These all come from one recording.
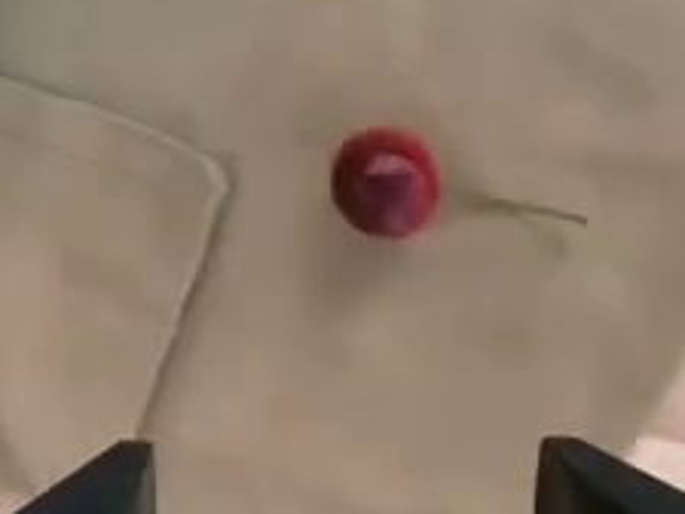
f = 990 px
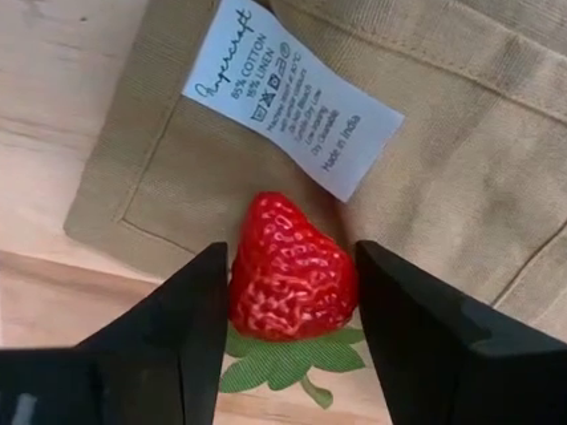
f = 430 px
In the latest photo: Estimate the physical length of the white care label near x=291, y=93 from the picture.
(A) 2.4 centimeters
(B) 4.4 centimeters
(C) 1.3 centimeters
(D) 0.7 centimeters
B
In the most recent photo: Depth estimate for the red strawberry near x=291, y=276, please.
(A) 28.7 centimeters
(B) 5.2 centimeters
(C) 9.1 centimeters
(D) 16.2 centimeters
C
